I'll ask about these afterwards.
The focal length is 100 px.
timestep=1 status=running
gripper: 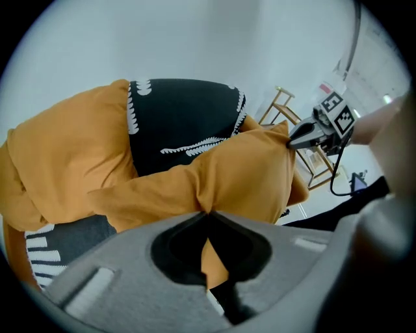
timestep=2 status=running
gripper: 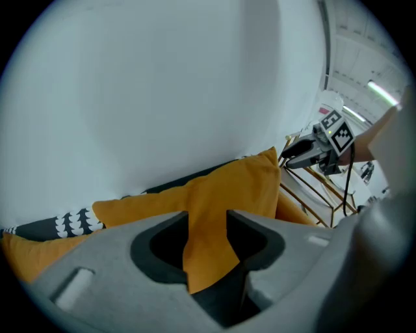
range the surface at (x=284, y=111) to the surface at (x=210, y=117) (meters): 0.53
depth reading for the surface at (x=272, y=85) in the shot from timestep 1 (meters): 0.52
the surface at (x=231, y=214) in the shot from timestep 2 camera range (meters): 0.08
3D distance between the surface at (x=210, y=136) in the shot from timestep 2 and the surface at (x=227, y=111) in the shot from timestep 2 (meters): 0.09
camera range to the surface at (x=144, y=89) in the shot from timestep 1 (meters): 0.24
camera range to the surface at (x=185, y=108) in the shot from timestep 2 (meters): 0.19
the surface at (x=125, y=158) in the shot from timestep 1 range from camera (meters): 0.24
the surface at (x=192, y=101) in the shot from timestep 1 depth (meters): 0.36
